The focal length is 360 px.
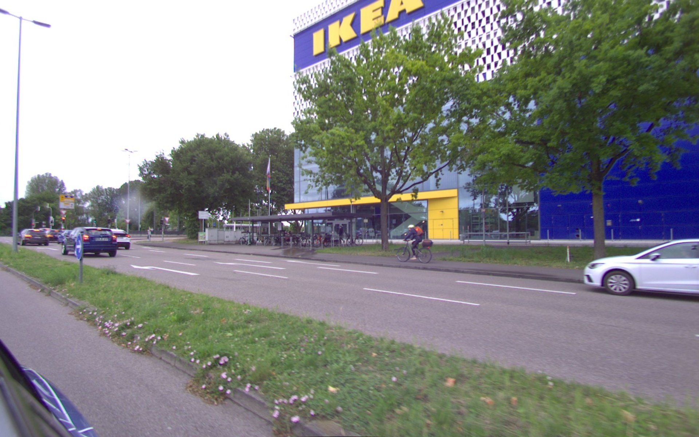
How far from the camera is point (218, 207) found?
36377 mm

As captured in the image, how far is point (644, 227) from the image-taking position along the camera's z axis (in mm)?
27390

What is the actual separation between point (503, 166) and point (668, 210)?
1939 cm

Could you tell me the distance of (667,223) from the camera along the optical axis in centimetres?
2655

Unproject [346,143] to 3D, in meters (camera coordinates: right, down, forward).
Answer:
(0.12, -3.73, 18.96)

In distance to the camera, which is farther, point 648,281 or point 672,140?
point 672,140

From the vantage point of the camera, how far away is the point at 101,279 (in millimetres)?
9363

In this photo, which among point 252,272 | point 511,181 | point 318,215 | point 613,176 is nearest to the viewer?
point 252,272

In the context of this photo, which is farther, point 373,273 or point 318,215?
point 318,215

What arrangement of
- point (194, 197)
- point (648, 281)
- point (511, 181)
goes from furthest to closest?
point (194, 197), point (511, 181), point (648, 281)

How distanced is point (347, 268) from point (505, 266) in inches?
270

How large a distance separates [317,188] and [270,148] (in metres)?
45.2

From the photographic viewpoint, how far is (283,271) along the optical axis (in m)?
13.4

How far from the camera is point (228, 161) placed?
36.5 metres

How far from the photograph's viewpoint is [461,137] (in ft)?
59.4

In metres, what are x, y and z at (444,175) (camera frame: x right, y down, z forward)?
(6.89, -2.77, 24.96)

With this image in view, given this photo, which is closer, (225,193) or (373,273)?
(373,273)

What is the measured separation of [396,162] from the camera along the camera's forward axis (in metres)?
26.4

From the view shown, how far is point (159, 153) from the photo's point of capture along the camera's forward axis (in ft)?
114

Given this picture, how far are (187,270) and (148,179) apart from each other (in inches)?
1213

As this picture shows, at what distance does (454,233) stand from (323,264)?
2228 cm

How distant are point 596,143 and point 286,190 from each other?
55937mm

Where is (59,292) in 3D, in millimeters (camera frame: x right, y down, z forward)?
(-5945, 1523, 7600)
